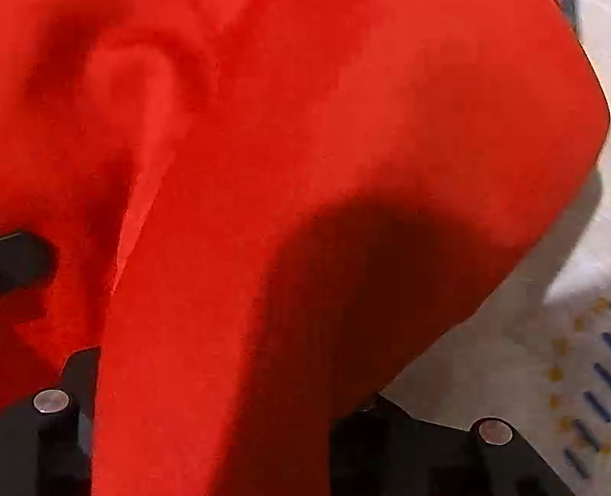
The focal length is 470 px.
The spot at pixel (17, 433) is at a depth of 6.9 cm.
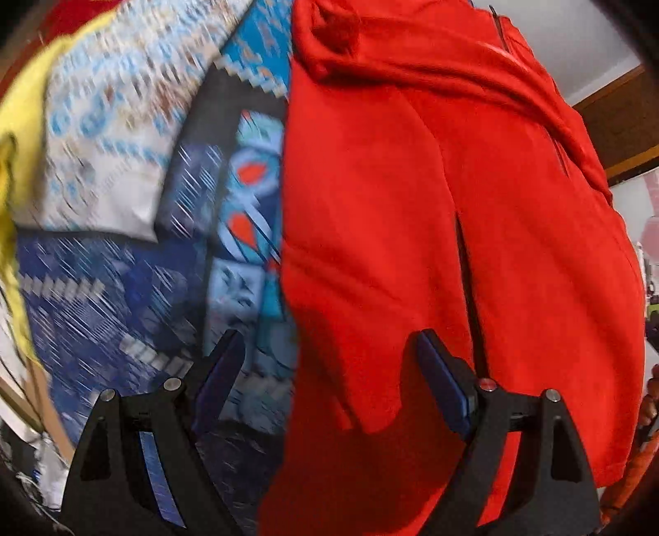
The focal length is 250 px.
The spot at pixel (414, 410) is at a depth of 9.7 cm.
